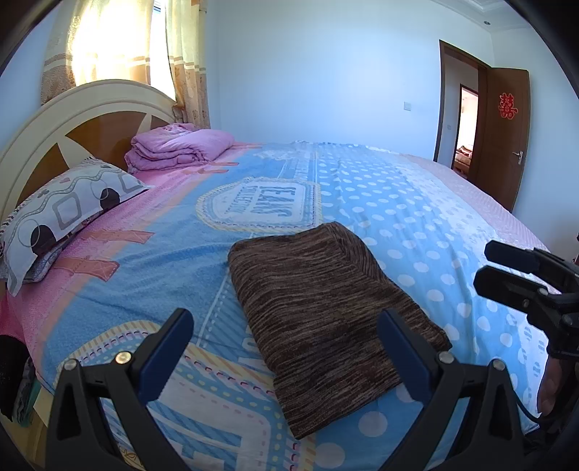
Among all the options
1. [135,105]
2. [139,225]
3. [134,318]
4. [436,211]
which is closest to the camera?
[134,318]

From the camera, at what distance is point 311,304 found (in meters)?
0.235

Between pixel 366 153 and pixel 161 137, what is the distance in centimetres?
114.0

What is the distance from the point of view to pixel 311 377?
0.591 ft

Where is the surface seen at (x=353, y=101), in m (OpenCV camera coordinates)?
(0.741, -1.522, 1.864)

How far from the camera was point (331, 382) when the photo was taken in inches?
6.97

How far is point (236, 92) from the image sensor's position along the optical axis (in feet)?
6.391

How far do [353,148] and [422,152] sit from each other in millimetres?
1427

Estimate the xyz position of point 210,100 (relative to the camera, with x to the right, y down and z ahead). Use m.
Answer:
(-0.715, -1.450, 1.753)

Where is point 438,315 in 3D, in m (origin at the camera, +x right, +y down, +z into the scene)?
(0.220, 0.096, 0.246)

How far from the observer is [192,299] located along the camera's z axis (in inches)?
10.78

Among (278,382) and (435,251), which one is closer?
(278,382)

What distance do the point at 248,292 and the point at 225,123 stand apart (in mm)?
2456

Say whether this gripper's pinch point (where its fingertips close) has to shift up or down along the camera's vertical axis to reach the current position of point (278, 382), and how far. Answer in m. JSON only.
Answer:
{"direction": "down", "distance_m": 0.088}

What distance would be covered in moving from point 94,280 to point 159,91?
1308 millimetres

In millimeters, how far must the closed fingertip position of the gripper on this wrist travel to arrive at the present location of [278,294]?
108

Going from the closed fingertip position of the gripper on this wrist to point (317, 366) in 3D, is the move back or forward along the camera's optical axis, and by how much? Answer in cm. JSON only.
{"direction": "forward", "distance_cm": 5.8}

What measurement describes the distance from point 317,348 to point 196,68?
77.84 inches

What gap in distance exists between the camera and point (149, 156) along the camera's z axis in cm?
87.6

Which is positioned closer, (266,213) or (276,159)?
(266,213)

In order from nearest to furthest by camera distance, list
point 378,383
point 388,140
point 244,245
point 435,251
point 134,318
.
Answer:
1. point 378,383
2. point 134,318
3. point 244,245
4. point 435,251
5. point 388,140

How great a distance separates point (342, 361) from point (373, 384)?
4.1cm

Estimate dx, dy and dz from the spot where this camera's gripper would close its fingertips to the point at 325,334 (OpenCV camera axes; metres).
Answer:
(0.042, 0.051, 0.072)

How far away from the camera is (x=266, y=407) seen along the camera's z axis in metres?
0.173

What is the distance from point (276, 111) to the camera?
79.99 inches

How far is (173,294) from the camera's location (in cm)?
27.6

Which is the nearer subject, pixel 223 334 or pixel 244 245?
pixel 223 334
